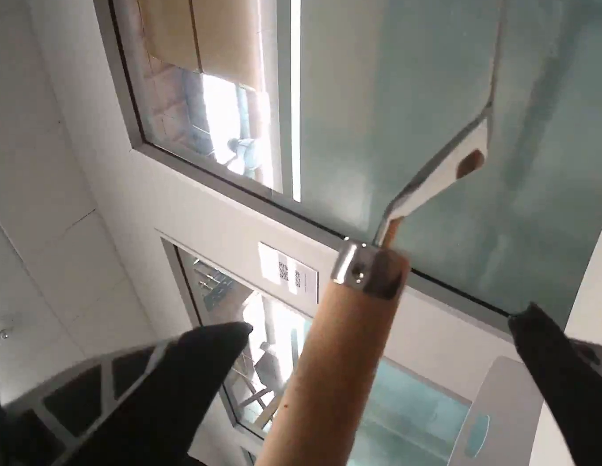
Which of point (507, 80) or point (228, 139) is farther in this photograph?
point (228, 139)

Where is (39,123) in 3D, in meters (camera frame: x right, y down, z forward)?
(-1.326, -0.538, 2.165)

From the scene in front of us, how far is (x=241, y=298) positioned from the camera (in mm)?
2810

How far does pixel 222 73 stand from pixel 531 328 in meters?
1.582

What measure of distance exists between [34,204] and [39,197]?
4.8 cm

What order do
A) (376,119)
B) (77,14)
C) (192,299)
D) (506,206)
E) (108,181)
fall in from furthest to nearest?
1. (192,299)
2. (108,181)
3. (77,14)
4. (376,119)
5. (506,206)

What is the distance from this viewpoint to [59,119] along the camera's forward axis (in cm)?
225.2

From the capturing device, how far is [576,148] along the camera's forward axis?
875mm

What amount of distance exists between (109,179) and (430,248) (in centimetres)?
176.5

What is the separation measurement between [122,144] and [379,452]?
2.419 metres

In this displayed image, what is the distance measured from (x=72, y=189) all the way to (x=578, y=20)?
255.5cm

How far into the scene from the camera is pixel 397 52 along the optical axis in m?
1.014

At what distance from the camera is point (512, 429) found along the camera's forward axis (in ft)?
3.383

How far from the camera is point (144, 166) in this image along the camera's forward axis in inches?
79.19

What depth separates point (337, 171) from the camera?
139.9 cm

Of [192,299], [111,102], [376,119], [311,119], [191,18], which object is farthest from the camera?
[192,299]

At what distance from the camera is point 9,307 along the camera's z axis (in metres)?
2.429

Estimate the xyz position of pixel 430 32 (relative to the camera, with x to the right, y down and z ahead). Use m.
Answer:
(0.291, -0.466, 0.931)

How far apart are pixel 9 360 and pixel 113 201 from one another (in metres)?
1.167

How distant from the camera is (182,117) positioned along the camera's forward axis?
1.832 m

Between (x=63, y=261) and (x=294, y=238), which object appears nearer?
(x=294, y=238)

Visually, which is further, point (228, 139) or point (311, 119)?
point (228, 139)

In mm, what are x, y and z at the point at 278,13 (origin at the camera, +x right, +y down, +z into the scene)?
(-74, -607, 1164)
